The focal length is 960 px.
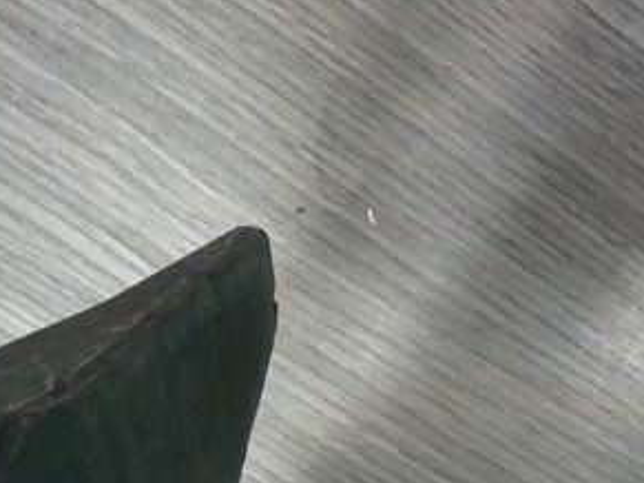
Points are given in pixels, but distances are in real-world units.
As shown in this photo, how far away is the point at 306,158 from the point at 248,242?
0.99 inches

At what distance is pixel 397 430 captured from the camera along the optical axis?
0.188m

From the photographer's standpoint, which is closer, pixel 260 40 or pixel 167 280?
pixel 167 280

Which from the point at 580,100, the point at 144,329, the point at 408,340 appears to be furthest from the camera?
the point at 408,340

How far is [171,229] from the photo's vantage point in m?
0.182

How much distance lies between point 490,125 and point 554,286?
1.26 inches

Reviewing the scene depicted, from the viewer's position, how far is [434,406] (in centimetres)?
18.4

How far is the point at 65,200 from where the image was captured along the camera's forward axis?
0.604 ft

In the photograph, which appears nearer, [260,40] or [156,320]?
[156,320]

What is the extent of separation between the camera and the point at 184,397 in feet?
0.399

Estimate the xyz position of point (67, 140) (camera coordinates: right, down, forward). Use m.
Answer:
(-0.043, -0.018, 0.179)

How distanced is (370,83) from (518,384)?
62mm

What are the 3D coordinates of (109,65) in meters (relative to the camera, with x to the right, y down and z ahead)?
(-0.035, -0.030, 0.172)

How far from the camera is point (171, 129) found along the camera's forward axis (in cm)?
17.4

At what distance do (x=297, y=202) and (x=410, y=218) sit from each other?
0.066 ft

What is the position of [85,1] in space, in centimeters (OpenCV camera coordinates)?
(-3.8, -4.0, 16.9)

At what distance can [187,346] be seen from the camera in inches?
4.80

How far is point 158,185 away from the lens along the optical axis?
0.587ft

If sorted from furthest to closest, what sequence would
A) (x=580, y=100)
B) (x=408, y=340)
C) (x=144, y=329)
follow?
(x=408, y=340) → (x=580, y=100) → (x=144, y=329)

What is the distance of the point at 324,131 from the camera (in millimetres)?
168

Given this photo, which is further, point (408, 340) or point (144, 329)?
point (408, 340)

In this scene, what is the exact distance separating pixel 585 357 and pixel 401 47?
66 millimetres
